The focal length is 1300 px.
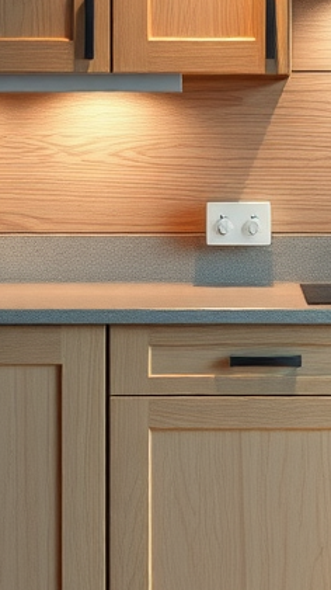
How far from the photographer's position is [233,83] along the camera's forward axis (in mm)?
3239

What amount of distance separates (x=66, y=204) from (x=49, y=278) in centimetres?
19

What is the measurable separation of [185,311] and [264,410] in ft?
0.89

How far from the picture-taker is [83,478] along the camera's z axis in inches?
110

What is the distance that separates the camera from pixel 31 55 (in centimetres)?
297

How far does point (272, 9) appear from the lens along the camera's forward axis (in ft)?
9.55

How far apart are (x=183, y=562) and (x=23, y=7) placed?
4.20ft

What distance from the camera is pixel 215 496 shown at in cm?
279

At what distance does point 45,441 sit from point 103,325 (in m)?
0.28

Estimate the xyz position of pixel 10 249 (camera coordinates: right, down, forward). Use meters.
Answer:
(-0.39, -0.12, 3.30)

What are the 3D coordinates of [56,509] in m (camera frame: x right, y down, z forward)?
(-0.23, 0.45, 2.82)

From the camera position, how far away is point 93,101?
3.26 metres

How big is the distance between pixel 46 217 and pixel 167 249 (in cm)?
32

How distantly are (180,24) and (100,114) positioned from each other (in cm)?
42

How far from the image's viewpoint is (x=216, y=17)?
9.64 feet

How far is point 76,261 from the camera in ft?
10.8

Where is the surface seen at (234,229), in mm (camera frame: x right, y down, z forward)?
(173, -162, 3230)

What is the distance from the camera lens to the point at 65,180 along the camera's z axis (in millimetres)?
3290

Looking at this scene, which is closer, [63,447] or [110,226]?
[63,447]
